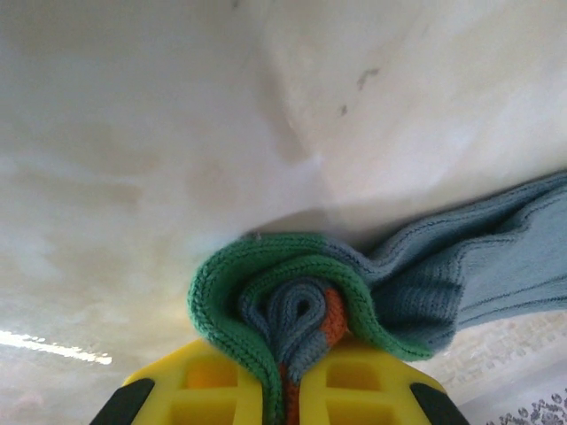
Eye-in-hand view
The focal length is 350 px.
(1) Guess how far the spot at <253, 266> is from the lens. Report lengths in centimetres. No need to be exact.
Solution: approximately 8 cm
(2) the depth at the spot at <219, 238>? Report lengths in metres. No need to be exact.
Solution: approximately 0.07 m
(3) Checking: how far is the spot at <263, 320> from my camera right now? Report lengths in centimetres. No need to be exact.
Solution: approximately 8 cm
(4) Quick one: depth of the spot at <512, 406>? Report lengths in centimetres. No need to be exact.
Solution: approximately 62 cm
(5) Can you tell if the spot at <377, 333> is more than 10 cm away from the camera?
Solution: no
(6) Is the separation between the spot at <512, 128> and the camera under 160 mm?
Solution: yes
